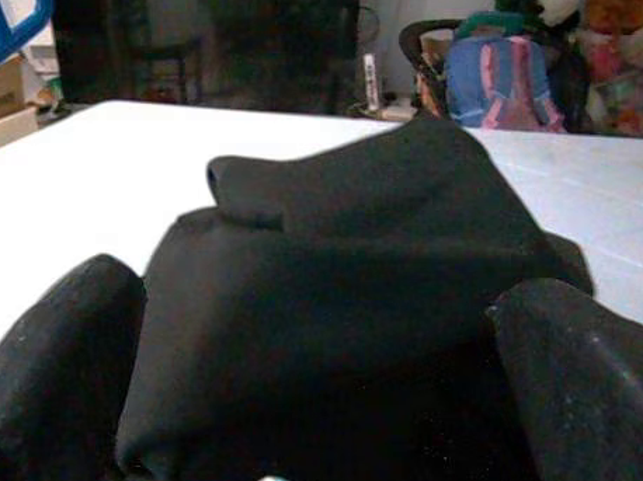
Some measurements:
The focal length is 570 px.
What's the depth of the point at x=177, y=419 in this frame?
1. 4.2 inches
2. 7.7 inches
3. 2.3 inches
1
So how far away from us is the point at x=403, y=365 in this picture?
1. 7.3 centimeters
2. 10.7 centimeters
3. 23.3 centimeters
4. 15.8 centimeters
2
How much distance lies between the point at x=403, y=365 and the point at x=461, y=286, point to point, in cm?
2.0 centimeters
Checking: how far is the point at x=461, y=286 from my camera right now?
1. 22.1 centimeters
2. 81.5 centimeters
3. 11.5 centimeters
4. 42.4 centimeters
3
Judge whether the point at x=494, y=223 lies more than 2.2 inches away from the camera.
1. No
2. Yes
2
